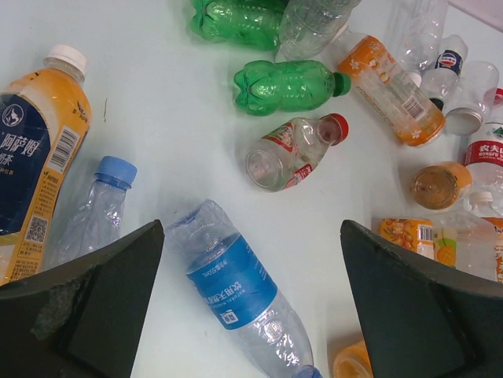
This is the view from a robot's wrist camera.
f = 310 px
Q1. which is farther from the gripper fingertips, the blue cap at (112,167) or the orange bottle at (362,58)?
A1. the orange bottle

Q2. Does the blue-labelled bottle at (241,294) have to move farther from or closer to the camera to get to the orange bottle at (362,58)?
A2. farther

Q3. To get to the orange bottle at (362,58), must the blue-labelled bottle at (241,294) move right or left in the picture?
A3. right

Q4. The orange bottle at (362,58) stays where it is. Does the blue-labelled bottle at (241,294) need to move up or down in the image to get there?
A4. up

